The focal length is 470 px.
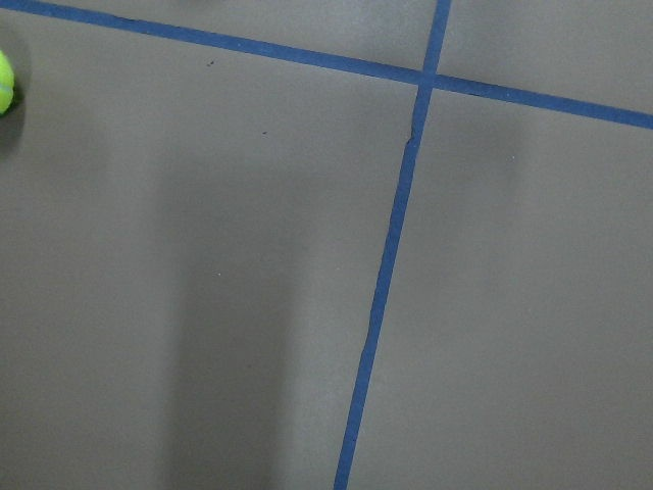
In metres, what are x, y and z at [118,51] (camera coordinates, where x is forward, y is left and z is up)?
(0.354, 0.157, 0.144)

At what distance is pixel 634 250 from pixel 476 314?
4.77 inches

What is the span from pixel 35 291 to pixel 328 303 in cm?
23.0

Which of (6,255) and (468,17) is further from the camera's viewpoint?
(6,255)

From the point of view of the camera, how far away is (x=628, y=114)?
335 mm

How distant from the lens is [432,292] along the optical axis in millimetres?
350

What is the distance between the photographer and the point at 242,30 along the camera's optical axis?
1.142ft

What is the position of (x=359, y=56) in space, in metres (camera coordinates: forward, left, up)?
(0.344, -0.023, 0.136)

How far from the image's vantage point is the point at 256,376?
0.362 m

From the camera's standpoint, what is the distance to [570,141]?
339mm

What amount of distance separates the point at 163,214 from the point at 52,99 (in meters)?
0.123

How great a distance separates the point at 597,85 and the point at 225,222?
287mm

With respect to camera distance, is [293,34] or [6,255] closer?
[293,34]

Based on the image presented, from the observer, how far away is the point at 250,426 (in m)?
0.364

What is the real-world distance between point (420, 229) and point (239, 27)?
0.658 feet

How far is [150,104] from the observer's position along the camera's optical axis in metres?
0.355

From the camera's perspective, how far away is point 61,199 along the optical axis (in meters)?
0.363

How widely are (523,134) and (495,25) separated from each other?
0.081m

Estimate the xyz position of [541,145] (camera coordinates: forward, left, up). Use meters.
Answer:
(0.340, -0.154, 0.071)

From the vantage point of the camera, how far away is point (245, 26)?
1.141 feet
